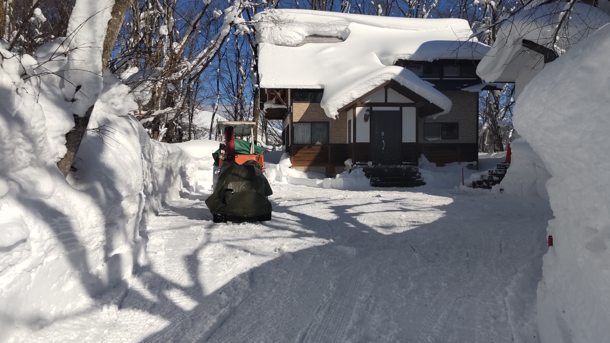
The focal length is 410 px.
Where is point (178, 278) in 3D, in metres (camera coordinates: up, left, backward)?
(-1.10, 1.30, -4.27)

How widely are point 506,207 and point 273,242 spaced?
18.1 feet

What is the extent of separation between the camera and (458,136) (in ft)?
65.6

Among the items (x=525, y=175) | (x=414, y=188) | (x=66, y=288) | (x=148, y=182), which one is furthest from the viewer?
(x=414, y=188)

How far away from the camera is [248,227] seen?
21.6 feet

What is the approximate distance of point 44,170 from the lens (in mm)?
3313

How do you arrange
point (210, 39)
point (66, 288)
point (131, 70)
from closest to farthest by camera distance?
point (66, 288) → point (131, 70) → point (210, 39)

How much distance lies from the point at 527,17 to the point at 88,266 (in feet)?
23.3

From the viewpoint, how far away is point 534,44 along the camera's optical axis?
1045 cm

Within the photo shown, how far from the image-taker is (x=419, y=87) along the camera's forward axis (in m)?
16.8

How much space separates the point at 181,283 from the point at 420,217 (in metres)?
4.80

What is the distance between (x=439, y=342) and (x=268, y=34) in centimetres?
2156

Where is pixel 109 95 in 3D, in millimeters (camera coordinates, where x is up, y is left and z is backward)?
(997, 2579, -5435)

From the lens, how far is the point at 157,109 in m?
13.4

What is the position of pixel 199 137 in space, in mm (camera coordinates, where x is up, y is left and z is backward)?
(3501, 10846, -42328)

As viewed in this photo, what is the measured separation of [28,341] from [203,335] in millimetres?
1127

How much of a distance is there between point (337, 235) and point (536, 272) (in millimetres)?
2742

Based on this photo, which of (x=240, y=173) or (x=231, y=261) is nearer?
(x=231, y=261)

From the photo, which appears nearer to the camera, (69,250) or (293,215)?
(69,250)

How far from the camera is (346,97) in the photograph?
1664cm

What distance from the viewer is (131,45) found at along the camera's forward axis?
10.6m

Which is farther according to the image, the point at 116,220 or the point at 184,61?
the point at 184,61

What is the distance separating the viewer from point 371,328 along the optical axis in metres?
3.15
